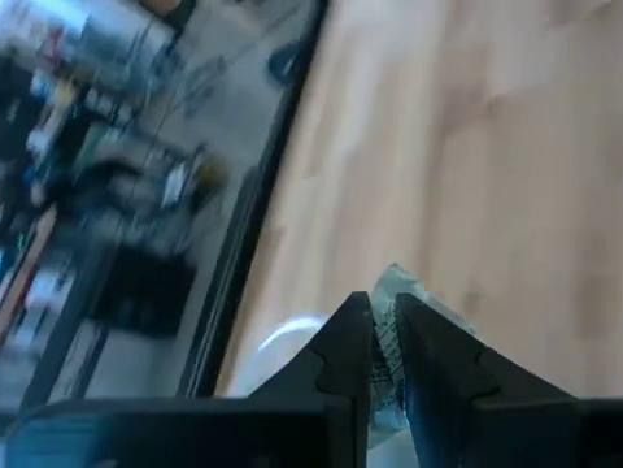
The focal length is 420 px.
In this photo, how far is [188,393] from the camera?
43.1 cm

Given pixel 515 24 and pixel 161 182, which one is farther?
pixel 161 182

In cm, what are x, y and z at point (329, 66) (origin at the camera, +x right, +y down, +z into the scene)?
(2.3, -20.8, 52.4)

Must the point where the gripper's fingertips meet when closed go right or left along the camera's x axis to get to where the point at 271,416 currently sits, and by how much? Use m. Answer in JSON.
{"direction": "left", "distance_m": 0.022}

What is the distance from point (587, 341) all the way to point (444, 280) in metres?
0.09

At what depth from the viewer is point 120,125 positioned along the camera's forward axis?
345.9 cm

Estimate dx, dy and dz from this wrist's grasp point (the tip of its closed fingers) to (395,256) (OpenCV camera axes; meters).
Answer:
(0.045, -0.003, 0.205)

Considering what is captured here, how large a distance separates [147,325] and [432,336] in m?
2.76

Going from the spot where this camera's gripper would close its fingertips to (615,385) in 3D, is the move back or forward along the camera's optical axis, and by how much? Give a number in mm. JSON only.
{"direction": "forward", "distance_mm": 68}

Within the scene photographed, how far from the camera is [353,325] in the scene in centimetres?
8.5

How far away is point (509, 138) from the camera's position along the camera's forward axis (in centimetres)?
27.5

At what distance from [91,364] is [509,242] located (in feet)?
10.68

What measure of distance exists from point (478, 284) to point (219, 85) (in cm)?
409.3

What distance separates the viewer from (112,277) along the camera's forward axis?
2.56m

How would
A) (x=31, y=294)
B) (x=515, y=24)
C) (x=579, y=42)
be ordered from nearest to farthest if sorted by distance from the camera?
1. (x=579, y=42)
2. (x=515, y=24)
3. (x=31, y=294)

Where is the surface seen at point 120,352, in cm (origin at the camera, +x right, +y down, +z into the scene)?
(-134.5, 84.0, 306.5)

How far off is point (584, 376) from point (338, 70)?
0.42 metres

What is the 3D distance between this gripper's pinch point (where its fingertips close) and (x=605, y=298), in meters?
0.15

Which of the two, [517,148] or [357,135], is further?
[357,135]

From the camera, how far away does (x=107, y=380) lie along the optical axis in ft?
9.79

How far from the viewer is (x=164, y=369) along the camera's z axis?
8.513ft

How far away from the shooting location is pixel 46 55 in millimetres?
3298

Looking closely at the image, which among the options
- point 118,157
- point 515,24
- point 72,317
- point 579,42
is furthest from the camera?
point 118,157

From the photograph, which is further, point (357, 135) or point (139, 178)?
point (139, 178)

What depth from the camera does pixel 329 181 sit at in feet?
1.39

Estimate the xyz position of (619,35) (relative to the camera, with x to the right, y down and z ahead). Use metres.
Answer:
(0.188, -0.121, 0.240)

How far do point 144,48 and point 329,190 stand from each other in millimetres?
3853
